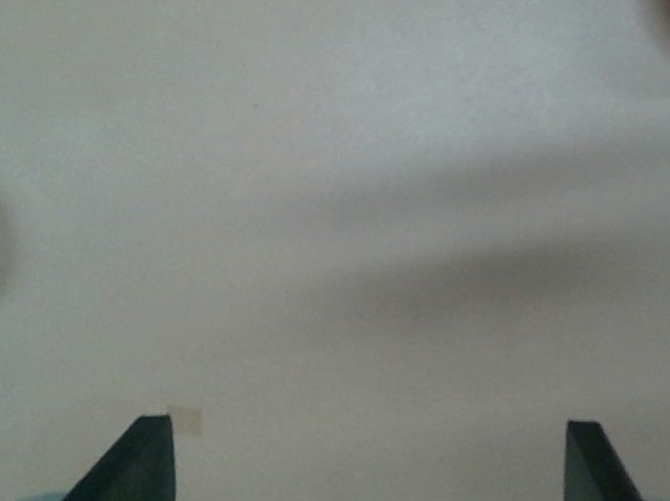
Q: What distance is pixel (228,364) from the camera at? Tell me briefly.
A: It's 0.550 m away.
Q: What's the distance to pixel (369,181) from the camera position? Tell me briefly.
A: That's 0.494 m.
Q: Taking 0.97 m as the threshold, is pixel (490,235) beyond it from the camera? Write 1 for yes and 0 for no.
A: 0
Q: Estimate the real-world distance between pixel (490,235) and pixel (228,364). Tell me briefly.
A: Somewhere around 0.230 m.
Q: Any idea how far pixel (266,384) is from pixel (204,171)? Tell me briefly.
A: Approximately 0.174 m.
Q: Estimate the camera's range to pixel (204,171). Tell me briefly.
A: It's 0.521 m away.
